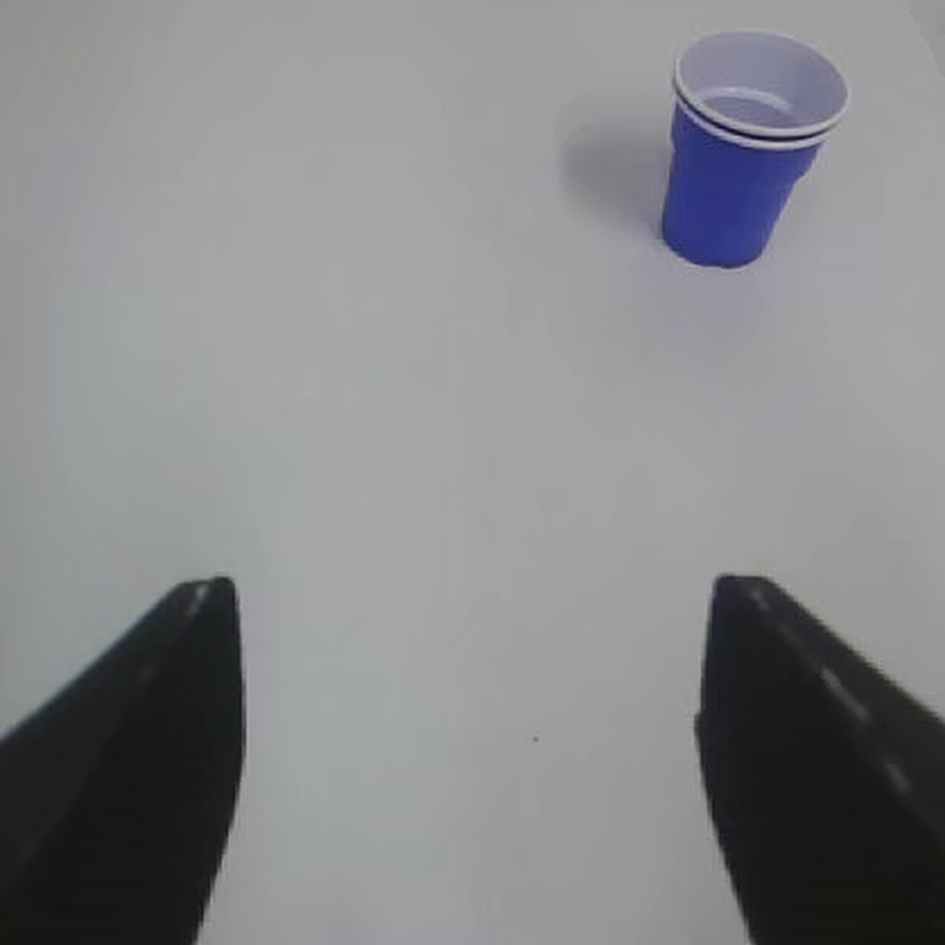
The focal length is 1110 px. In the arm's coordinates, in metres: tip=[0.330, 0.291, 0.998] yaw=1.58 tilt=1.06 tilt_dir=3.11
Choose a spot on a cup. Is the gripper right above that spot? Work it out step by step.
Cup: at (758, 96)
Going straight down, the gripper lands: below the picture
Offset right in the picture ≈ 0.150 m
Offset up in the picture ≈ 0.365 m
Picture right, in the arm's axes = (cos(yaw), sin(yaw)) = (cos(1.58), sin(1.58)) = (-0.009, 1.000)
Picture up, in the arm's axes = (-sin(yaw), cos(yaw)) = (-1.000, -0.009)
Move = offset right * picture right + offset up * picture up = 0.150 * (-0.009, 1.000) + 0.365 * (-1.000, -0.009) = (-0.366, 0.147) m
New position = tip + move = (0.330, 0.291) + (-0.366, 0.147) = (-0.036, 0.438) m
Distance to move = sqrt((-0.366)^2 + 0.147^2) = 0.394 m
Lined up (within 0.02 m)? 0.394 >= 0.02, so no
